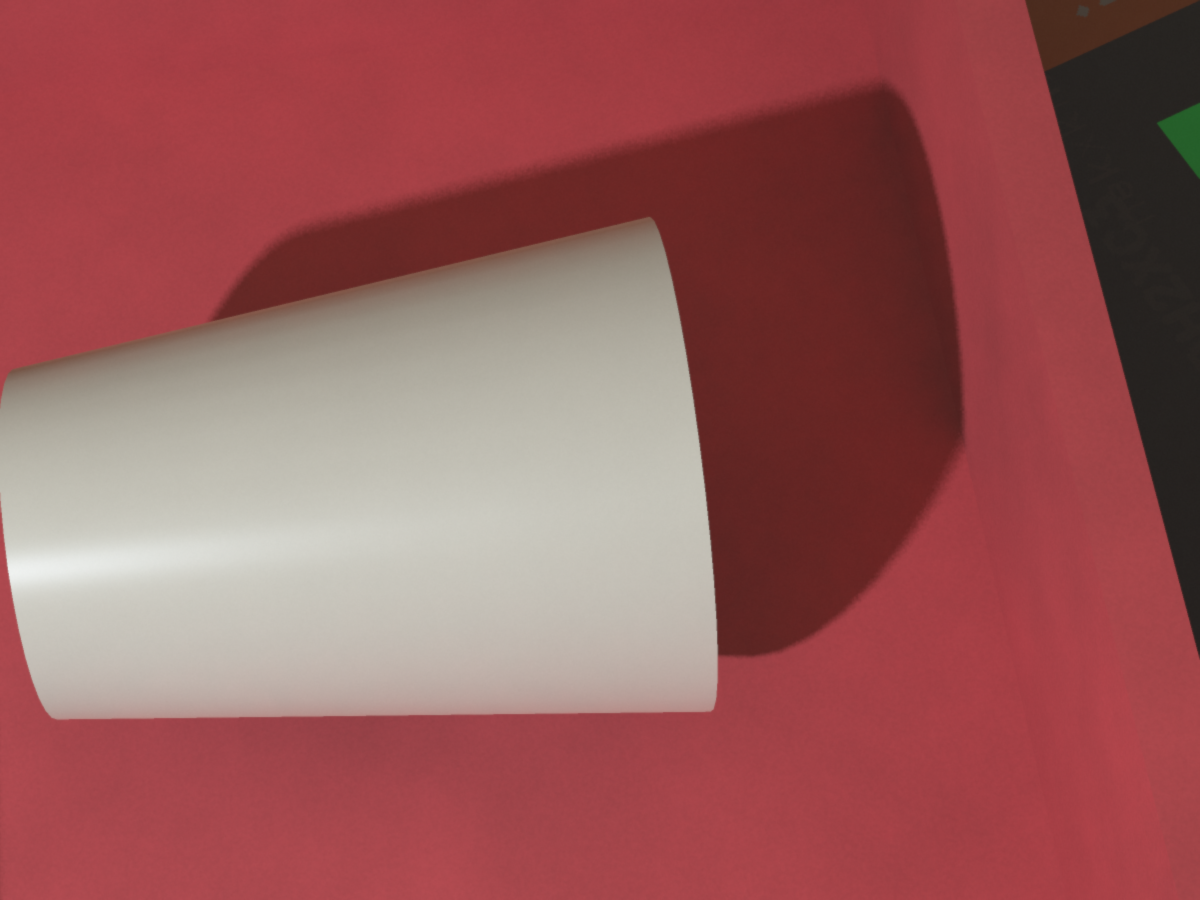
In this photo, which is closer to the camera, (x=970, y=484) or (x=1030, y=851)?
(x=1030, y=851)

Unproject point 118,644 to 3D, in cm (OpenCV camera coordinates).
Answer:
(-7.7, 3.1, 40.0)

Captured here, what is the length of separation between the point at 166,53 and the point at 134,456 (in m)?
0.146

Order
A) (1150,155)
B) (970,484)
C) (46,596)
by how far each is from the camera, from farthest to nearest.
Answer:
1. (1150,155)
2. (970,484)
3. (46,596)

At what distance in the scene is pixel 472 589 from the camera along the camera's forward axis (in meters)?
0.395

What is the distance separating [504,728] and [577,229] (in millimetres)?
108

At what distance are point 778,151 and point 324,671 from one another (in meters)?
0.167

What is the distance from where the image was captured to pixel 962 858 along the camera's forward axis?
1.457ft

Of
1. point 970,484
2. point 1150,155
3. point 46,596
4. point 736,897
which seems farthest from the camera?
point 1150,155

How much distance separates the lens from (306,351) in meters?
0.404

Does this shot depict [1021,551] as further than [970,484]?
No

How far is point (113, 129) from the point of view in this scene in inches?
20.34

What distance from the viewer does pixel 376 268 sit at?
501mm

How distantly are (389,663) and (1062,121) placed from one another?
203 millimetres

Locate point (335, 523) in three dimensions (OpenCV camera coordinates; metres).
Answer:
(-0.042, 0.012, 0.393)

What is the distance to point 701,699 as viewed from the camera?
41.5cm

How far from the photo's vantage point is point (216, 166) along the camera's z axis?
0.512m

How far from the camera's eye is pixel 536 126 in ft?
1.694

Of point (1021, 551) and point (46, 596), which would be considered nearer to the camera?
point (46, 596)

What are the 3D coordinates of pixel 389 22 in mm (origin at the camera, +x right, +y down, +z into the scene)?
(-44, -89, 518)

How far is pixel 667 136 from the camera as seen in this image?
0.515 metres

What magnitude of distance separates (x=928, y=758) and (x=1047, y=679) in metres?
0.030

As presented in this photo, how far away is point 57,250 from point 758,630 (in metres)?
0.162
